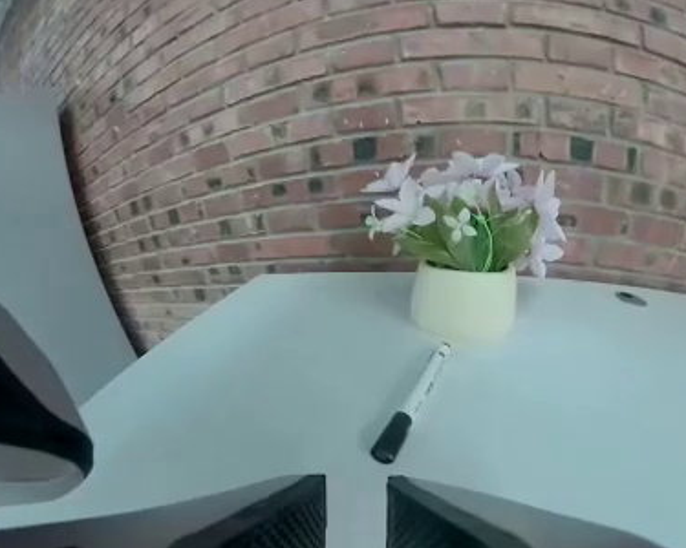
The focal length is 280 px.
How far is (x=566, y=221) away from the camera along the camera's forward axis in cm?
43.5

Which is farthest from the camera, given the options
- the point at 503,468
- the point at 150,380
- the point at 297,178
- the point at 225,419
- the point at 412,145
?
the point at 297,178

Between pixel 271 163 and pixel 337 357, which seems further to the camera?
pixel 271 163

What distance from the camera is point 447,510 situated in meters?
0.059

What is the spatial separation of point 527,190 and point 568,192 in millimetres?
267

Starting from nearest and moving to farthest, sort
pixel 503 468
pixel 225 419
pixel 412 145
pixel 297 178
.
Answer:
pixel 503 468 → pixel 225 419 → pixel 412 145 → pixel 297 178

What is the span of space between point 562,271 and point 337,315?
0.443 metres

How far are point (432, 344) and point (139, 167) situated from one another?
0.915 metres

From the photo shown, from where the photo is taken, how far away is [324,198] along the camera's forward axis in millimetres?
584

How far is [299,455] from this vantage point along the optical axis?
179mm

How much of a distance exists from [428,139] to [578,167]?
0.888 feet

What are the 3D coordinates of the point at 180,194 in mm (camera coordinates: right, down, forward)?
(-435, -230, 709)

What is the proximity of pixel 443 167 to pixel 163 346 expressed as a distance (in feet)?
1.823

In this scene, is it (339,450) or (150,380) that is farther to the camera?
(150,380)

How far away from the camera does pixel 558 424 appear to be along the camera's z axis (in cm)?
16.6

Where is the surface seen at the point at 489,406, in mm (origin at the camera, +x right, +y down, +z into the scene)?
(127, 109, 200)

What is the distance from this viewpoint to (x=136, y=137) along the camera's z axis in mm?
698

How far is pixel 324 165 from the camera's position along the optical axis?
0.562 meters

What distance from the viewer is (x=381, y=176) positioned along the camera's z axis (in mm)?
533

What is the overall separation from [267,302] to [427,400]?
1.124 feet

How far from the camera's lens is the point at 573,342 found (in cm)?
26.7

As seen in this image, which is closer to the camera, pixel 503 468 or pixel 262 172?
pixel 503 468

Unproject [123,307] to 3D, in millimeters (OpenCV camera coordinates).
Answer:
(-925, 97, 1004)
